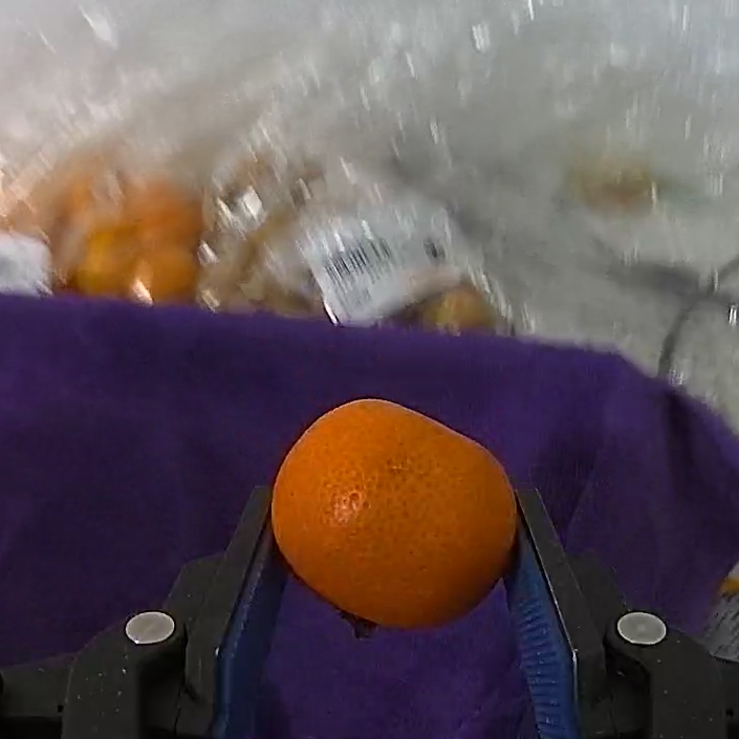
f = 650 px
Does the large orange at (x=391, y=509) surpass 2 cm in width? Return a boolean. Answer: true
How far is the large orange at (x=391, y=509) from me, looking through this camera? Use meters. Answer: 0.096
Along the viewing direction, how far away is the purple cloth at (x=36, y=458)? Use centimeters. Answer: 21.8
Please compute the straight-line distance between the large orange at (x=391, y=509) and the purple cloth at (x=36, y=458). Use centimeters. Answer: 18.4
